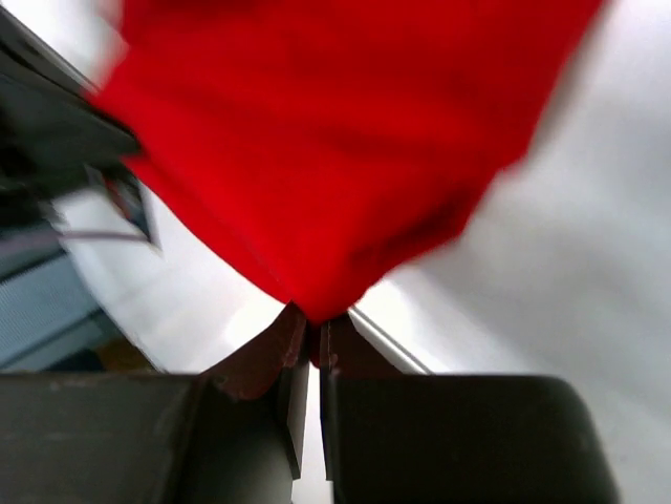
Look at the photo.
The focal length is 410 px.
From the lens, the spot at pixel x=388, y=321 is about 23.1 centimetres away.
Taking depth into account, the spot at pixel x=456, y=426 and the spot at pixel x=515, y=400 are 0.6 centimetres apart.
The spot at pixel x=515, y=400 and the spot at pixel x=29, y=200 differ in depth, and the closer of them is the spot at pixel x=515, y=400.
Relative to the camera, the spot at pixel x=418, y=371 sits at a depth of 23.5 centimetres.
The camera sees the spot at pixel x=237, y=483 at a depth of 5.4 centimetres.
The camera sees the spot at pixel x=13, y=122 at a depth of 24.0 centimetres.
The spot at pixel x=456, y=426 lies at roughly 3.3 centimetres from the camera.
